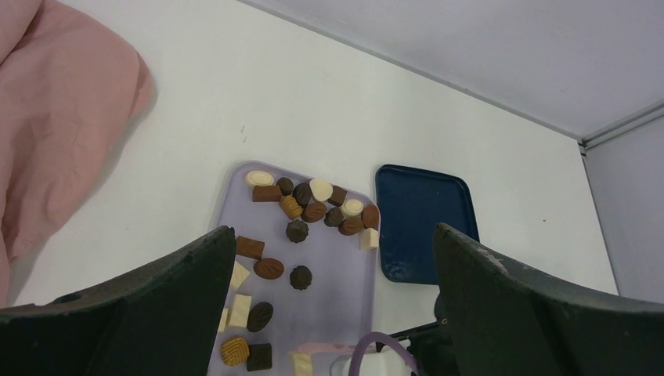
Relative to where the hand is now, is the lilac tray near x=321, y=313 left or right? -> I'd say left.
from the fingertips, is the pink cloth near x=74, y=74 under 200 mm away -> No.
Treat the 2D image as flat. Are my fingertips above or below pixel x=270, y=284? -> In the 2D image, the fingertips are above pixel x=270, y=284.
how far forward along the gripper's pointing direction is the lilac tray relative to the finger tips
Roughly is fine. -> 68 mm from the fingertips.
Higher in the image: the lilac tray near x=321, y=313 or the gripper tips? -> In the image, the gripper tips appear higher than the lilac tray near x=321, y=313.
